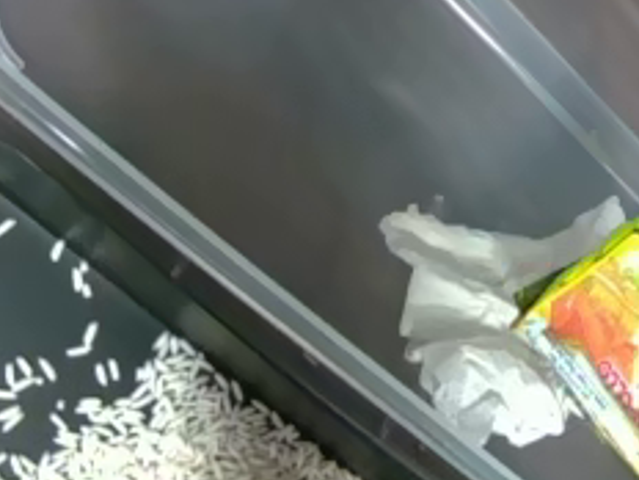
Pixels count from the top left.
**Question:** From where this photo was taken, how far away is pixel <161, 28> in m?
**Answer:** 0.269

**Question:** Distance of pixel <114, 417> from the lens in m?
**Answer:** 0.267

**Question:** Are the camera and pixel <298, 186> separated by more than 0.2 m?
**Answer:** yes

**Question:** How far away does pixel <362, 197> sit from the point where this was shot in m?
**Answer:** 0.287

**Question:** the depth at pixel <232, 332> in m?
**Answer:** 0.275

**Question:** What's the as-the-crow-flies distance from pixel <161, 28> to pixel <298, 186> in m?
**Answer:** 0.061

